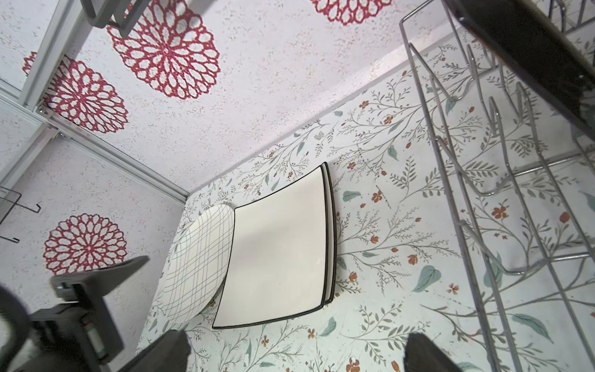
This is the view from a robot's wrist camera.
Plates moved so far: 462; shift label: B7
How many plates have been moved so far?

So far, 462 plates have been moved.

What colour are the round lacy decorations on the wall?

Red.

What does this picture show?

It shows white dark-rimmed plates, a round checked item and a wire rack on a floral-patterned surface, seen from a gripper's camera.

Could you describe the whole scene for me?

A wire rack stands on the right of a surface covered in a floral pattern, with a dark item resting in it. Square white plates with dark rims lie on the surface beside a pale round item with a checked pattern. Behind them are pale walls with red lacy circles and a metal frame, and dark gripper parts show at the lower edge.

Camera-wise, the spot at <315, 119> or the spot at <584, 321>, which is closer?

The spot at <584, 321>.

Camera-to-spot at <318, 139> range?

54.3 centimeters.

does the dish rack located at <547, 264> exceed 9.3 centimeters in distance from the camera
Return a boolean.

True

